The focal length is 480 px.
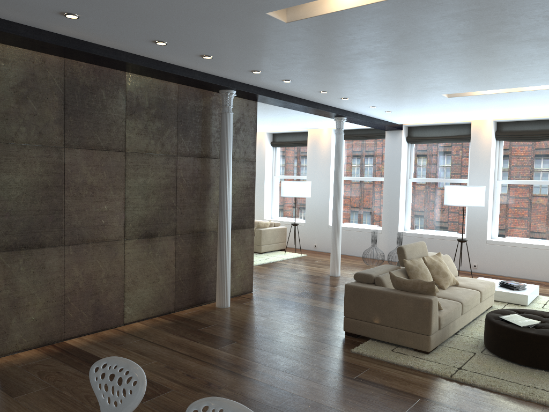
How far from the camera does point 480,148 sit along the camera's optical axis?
9.37 meters

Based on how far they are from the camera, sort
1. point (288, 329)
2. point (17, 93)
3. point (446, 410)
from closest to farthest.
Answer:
point (446, 410)
point (17, 93)
point (288, 329)

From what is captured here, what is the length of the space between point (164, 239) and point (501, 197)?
22.6 ft

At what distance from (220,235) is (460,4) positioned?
13.3ft

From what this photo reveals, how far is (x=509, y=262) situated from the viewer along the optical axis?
9087 millimetres

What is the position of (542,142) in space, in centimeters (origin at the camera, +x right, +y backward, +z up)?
(509, -902, 121)

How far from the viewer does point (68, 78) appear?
4.84m

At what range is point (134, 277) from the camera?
18.4 feet

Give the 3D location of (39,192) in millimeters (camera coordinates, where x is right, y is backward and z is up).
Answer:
(-2305, -4663, 129)

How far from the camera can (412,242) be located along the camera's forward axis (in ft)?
33.7

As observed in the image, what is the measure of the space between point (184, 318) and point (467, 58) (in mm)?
4318

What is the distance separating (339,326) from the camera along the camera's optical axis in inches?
225

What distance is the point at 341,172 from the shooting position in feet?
28.3

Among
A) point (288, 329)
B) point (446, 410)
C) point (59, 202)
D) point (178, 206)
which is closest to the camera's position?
point (446, 410)

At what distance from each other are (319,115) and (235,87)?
255cm

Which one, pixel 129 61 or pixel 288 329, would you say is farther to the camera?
pixel 288 329

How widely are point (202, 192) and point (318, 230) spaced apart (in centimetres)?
582

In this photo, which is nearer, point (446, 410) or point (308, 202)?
point (446, 410)

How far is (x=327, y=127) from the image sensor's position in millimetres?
11220

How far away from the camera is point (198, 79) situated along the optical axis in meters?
5.63

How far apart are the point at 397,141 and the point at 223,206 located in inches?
216

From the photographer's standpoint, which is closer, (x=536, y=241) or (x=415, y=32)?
(x=415, y=32)

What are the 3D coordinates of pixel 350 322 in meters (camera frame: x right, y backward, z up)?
(0.85, -5.30, -1.30)
